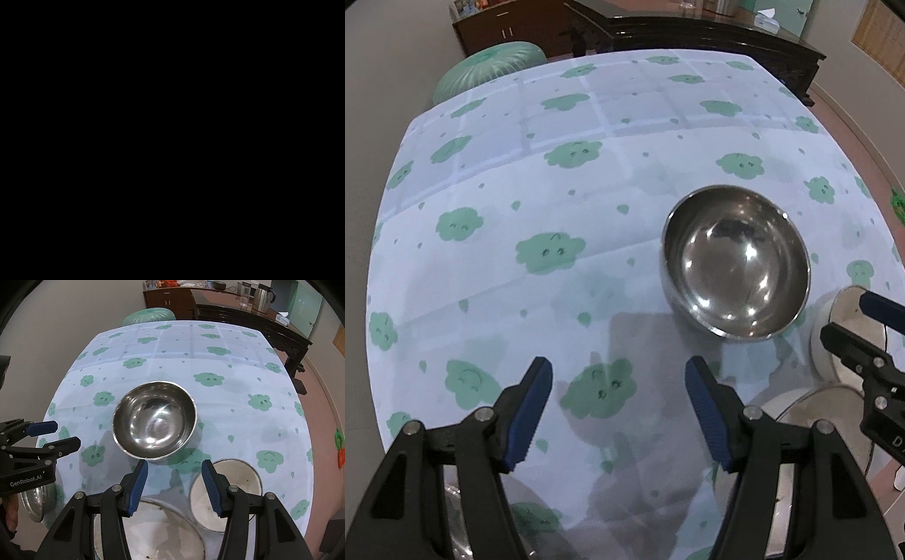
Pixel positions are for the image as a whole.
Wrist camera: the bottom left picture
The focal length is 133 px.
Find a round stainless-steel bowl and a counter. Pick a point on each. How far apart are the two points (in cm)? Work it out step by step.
Round stainless-steel bowl: at (154, 419), depth ~ 21.2 cm
Counter: at (215, 350), depth ~ 31.3 cm
Offset across the image ~ 25.3 cm
Depth offset = 31.3 - 21.2 = 10.1 cm
Straight-line distance = sqrt(offset across the image**2 + depth offset**2) = sqrt(25.3**2 + 10.1**2) = 27.2 cm
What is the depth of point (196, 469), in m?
0.206
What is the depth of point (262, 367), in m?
0.280
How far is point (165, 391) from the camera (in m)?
0.207
